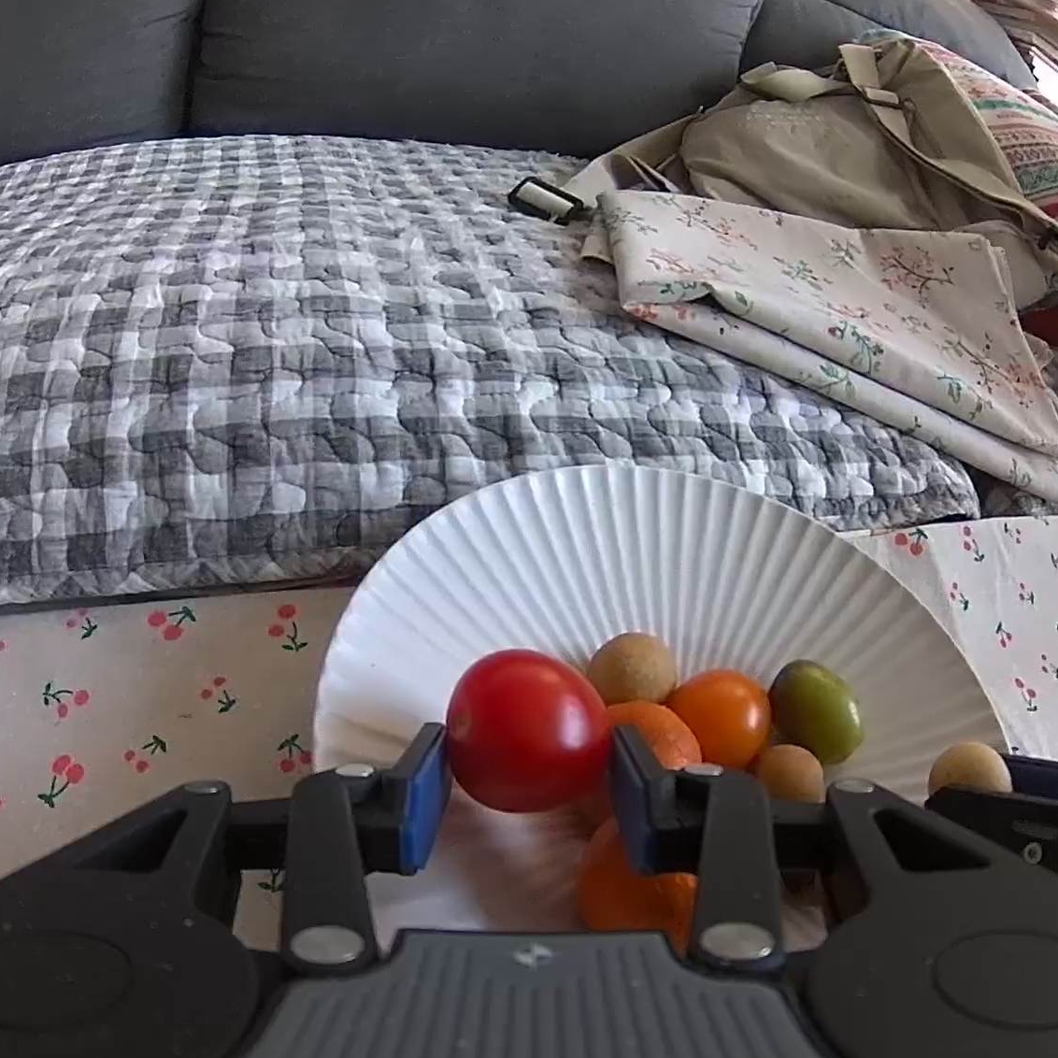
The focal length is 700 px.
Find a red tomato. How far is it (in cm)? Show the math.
Location: (527, 725)
Edges: (448, 730), (610, 730)
Apparent size = 610 - 448 = 162 px
Physical size ≈ 3.4 cm
Distance = focal length * physical size / apparent size = 700 * 3.4 / 162 = 14.7 cm
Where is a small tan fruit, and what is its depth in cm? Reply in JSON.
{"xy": [968, 764], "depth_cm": 15.8}
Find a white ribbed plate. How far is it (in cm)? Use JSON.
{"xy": [552, 561], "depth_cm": 22.7}
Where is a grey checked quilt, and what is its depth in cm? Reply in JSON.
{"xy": [148, 367], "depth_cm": 22.6}
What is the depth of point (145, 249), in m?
0.29
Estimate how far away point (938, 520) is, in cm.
30.0
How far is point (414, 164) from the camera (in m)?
0.51
